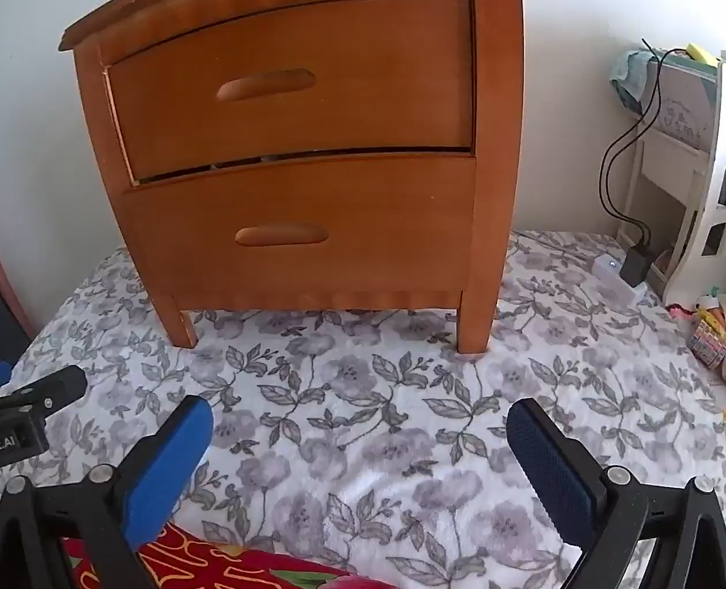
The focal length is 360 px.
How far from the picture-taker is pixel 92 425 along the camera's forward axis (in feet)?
1.239

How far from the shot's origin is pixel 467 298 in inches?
15.94

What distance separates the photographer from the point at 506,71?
24.8cm

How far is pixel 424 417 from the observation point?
38.8cm

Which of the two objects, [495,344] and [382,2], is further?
[495,344]

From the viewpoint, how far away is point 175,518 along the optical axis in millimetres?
289

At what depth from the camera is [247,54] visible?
0.854 feet

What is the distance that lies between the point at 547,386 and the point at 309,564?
0.348 m

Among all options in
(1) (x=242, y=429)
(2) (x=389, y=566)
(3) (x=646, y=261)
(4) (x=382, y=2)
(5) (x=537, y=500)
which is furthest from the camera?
(3) (x=646, y=261)

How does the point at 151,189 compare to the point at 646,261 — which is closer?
the point at 151,189

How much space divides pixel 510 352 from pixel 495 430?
0.127 metres

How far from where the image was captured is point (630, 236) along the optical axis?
66.4 centimetres

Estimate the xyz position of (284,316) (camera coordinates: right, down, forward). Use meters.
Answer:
(-0.122, 0.035, 0.542)

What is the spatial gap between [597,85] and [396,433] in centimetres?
74.4

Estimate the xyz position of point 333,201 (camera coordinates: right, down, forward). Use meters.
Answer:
(-0.028, -0.088, 0.329)

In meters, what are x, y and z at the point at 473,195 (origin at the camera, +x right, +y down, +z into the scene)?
(0.105, -0.094, 0.315)

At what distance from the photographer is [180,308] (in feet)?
1.490

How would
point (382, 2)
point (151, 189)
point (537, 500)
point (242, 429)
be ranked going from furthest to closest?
point (242, 429) > point (151, 189) > point (537, 500) > point (382, 2)

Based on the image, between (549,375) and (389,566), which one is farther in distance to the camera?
(549,375)

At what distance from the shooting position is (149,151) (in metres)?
0.321

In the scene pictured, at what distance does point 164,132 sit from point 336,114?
19.0 centimetres

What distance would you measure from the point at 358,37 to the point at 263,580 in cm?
41.3

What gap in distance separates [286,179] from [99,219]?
0.848m
